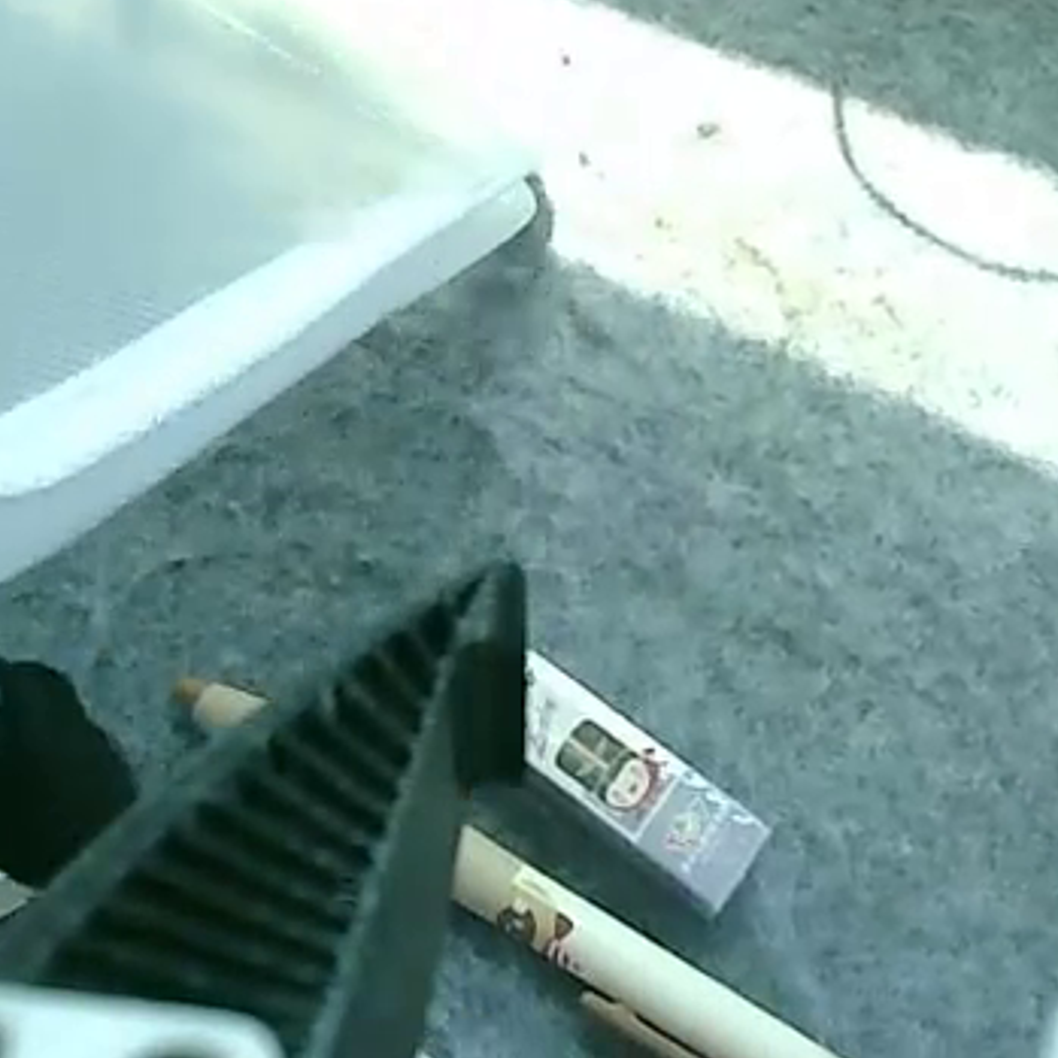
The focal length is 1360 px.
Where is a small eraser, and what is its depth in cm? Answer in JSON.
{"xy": [598, 762], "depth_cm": 22.7}
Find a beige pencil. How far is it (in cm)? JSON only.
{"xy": [686, 1007], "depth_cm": 21.4}
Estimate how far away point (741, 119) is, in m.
0.33
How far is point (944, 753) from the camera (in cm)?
25.0
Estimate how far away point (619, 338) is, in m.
0.29
